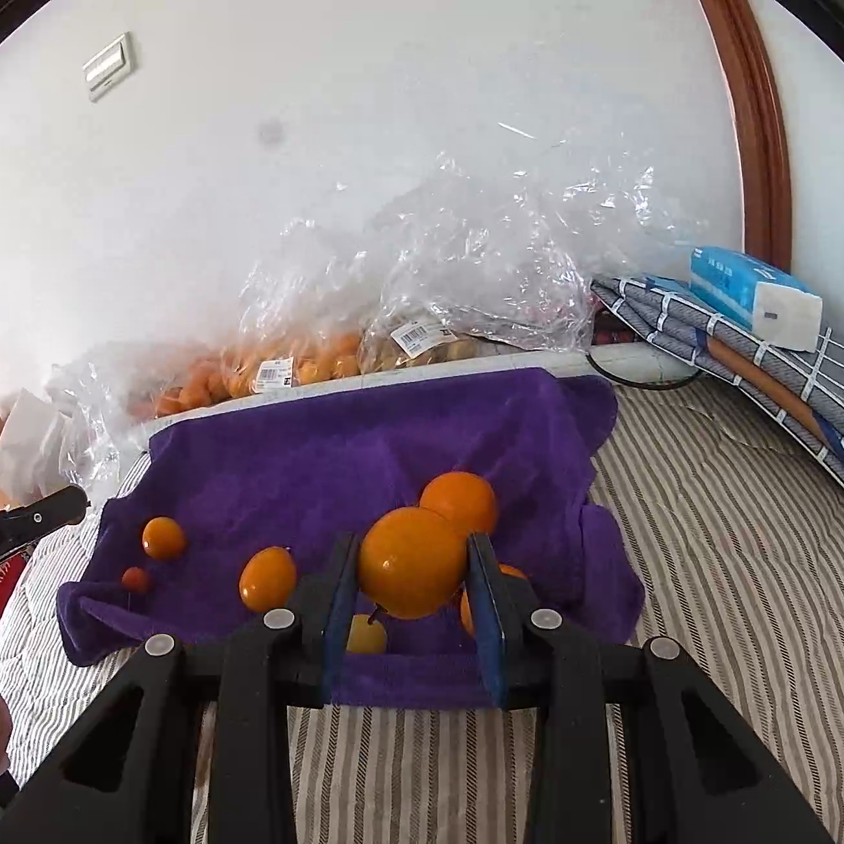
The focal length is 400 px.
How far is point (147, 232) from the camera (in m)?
0.385
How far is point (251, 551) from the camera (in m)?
0.241
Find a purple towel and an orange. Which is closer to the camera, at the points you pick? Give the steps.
Purple towel: pixel (301, 472), depth ≈ 29.1 cm
Orange: pixel (413, 555), depth ≈ 10.4 cm
Comparison: 10.4 < 29.1
Closer: orange
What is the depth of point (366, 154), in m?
0.346
